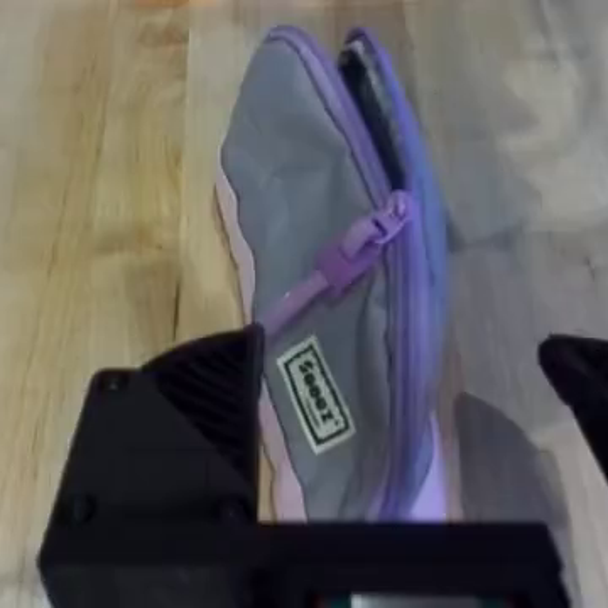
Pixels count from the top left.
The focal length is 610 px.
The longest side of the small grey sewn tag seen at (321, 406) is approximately 4 cm.
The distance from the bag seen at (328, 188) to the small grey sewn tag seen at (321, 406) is 8 cm.
